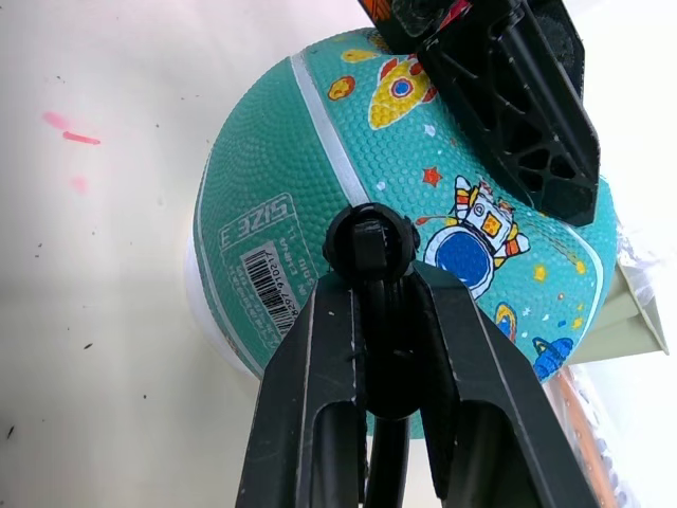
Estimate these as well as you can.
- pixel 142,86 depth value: 22.6 cm.
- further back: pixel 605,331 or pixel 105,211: Pixel 605,331.
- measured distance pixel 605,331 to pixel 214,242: 43.6 cm.
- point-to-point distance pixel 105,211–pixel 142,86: 8.2 cm.
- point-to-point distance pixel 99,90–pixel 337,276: 19.1 cm.
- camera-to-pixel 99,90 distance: 20.7 cm.
